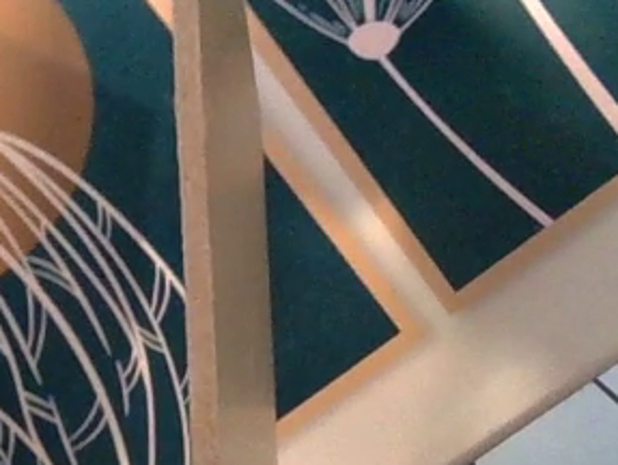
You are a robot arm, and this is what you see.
Seen from the camera, pixel column 128, row 209 lies at a depth of fifty-one centimetres.
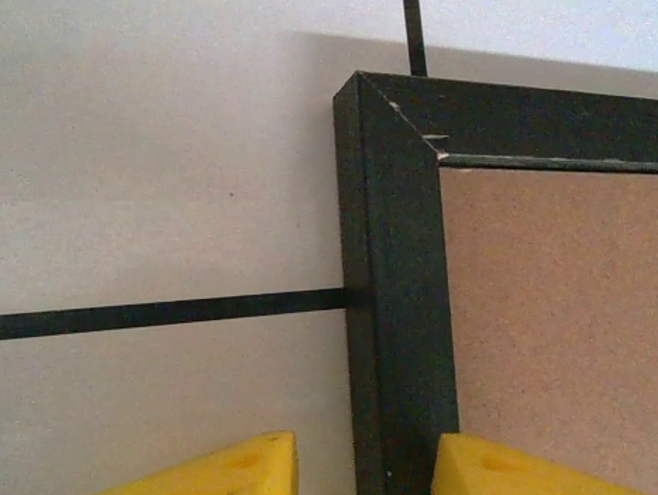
Seen from the camera, pixel column 102, row 184 lies at a depth of ten centimetres.
